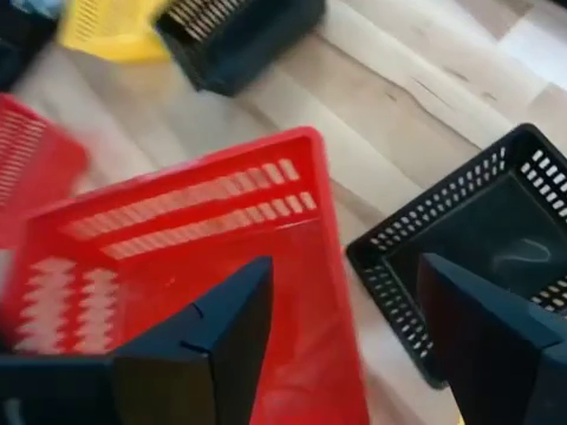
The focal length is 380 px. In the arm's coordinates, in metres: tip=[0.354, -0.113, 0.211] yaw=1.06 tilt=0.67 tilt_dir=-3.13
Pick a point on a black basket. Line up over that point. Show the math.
Black basket: at (501, 246)
Where the gripper would land: (433, 289)
Error right in the picture ≈ 0.053 m
Error up in the picture ≈ 0.033 m
Picture right, in the arm's axes = (cos(yaw), sin(yaw)) = (cos(1.06), sin(1.06)) = (0.489, 0.872)
Picture up, in the arm's axes = (-sin(yaw), cos(yaw)) = (-0.872, 0.489)
Move = error right · picture right + error up · picture up = 0.053 · (0.489, 0.872) + 0.033 · (-0.872, 0.489) = (-0.003, 0.062) m
New position = tip + move = (0.354, -0.113) + (-0.003, 0.062) = (0.351, -0.051) m
Distance to move = √((-0.003)² + 0.062²) = 0.062 m
Lined up to begin with (within 0.02 m)? 0.062 ≥ 0.02, so no
